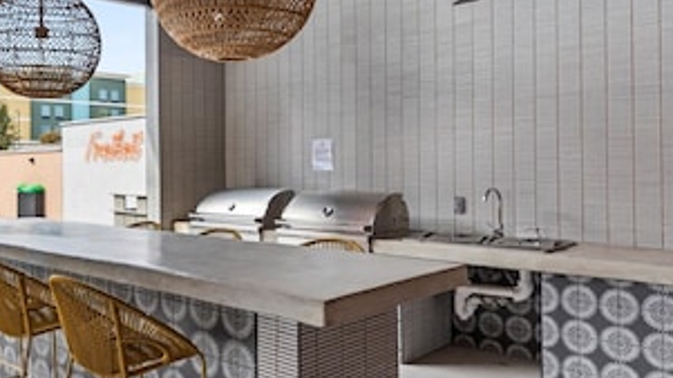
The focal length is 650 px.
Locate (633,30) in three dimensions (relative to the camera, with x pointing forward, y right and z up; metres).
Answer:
(3.68, 1.54, 0.85)

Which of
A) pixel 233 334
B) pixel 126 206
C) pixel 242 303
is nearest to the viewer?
pixel 242 303

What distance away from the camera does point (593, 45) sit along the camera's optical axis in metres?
3.80

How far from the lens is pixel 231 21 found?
6.64 feet

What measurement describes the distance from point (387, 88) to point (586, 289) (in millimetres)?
1847

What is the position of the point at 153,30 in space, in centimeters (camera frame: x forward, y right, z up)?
(473, -141, 122)

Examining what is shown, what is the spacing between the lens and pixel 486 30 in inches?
164

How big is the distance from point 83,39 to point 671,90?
296 centimetres

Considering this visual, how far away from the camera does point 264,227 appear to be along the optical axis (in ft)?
14.9

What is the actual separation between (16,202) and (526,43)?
10350mm

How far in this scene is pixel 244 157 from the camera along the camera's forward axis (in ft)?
17.3

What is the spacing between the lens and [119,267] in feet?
7.13

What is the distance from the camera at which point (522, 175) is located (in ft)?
13.4

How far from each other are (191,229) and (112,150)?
3.60 metres

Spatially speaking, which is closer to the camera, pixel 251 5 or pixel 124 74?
pixel 251 5

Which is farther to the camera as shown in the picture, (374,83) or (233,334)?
(374,83)

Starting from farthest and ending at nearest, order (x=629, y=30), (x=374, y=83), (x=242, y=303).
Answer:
1. (x=374, y=83)
2. (x=629, y=30)
3. (x=242, y=303)

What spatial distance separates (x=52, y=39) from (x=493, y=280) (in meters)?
2.95

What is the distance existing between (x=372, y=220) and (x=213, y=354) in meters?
1.86

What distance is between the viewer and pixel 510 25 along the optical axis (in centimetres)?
407

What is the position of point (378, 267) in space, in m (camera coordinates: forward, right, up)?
(2.18, 0.12, -0.25)

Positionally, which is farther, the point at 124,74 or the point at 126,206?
the point at 124,74

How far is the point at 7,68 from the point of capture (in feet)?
8.74
